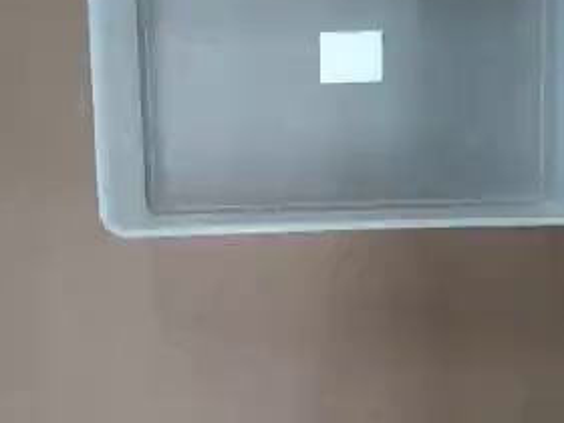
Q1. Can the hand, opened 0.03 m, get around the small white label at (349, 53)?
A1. no

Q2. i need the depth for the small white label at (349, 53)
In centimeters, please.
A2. 57.1 cm

